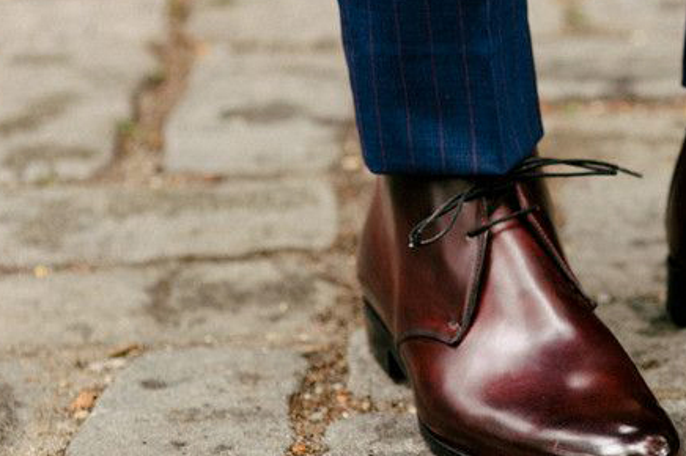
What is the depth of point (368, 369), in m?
2.10
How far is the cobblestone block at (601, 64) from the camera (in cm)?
255.7
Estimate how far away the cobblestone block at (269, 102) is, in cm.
246.8
